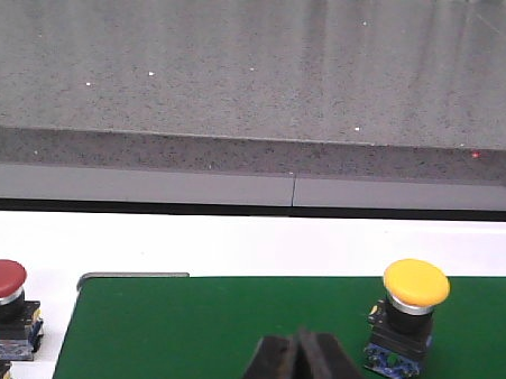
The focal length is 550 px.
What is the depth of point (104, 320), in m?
0.374
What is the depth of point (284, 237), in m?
0.581
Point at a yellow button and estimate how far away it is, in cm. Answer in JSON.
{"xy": [416, 283], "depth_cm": 32.3}
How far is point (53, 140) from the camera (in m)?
0.532
